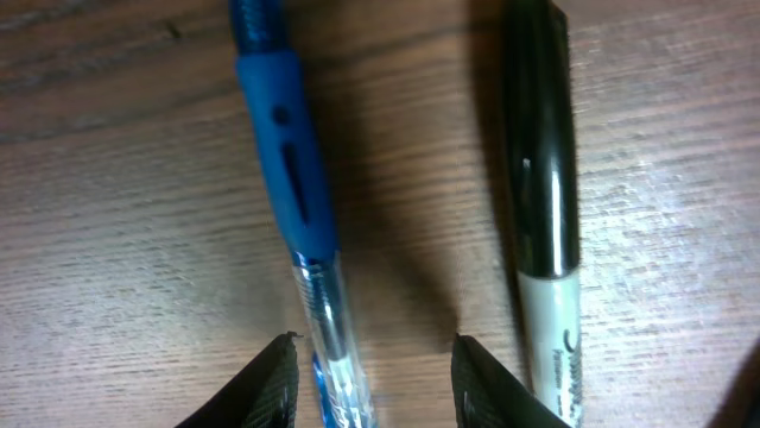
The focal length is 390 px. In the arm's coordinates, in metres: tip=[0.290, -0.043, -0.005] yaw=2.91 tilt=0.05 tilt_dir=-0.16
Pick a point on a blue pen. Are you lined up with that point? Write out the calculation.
Blue pen: pixel (267, 67)
Going straight down, the gripper lands at: (377, 333)
Error right in the image ≈ -0.019 m
Error up in the image ≈ 0.066 m
Image right, in the arm's axes = (cos(yaw), sin(yaw)) = (cos(2.91), sin(2.91)) = (-0.973, 0.230)
Image up, in the arm's axes = (-sin(yaw), cos(yaw)) = (-0.230, -0.973)
Move = error right · image right + error up · image up = -0.019 · (-0.973, 0.230) + 0.066 · (-0.230, -0.973) = (0.003, -0.069) m
New position = tip + move = (0.290, -0.043) + (0.003, -0.069) = (0.293, -0.112) m
Distance to move = √(0.003² + (-0.069)²) = 0.069 m
Lined up (within 0.02 m)? 0.069 ≥ 0.02, so no
